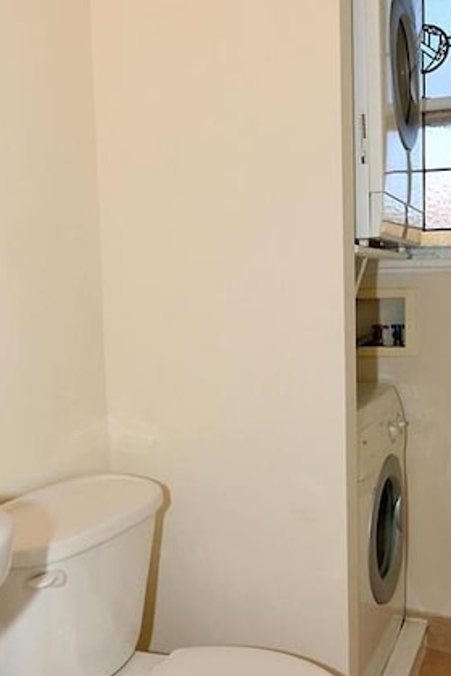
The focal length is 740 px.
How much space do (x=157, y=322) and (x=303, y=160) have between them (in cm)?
55

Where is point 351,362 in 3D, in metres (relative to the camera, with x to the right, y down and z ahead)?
(0.30, 0.06, 1.74)

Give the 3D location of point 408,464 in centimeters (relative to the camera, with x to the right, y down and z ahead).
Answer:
(64, 45, 257)

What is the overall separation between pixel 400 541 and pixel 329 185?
1.31m

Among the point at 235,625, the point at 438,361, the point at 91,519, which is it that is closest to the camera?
the point at 91,519

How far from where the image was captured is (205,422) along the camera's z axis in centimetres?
186

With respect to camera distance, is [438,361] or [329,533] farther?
[438,361]

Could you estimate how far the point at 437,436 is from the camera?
99.8 inches

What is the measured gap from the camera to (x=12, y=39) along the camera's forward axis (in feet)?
5.49

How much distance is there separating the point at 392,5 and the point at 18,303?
47.7 inches

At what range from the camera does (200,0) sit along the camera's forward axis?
1809 mm

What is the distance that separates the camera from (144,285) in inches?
75.8

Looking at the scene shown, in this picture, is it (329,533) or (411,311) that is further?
(411,311)

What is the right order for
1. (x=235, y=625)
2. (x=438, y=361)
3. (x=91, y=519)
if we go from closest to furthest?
1. (x=91, y=519)
2. (x=235, y=625)
3. (x=438, y=361)

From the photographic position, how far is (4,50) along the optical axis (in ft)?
5.42

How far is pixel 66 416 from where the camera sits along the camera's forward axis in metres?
1.83

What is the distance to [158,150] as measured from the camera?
6.18 feet

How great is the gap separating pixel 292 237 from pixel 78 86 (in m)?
0.67

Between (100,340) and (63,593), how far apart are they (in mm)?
741

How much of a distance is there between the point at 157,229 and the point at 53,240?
26 centimetres

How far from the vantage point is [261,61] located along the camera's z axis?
174 cm

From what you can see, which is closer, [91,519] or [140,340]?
[91,519]

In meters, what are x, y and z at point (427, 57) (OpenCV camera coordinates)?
(0.71, -0.97, 2.66)
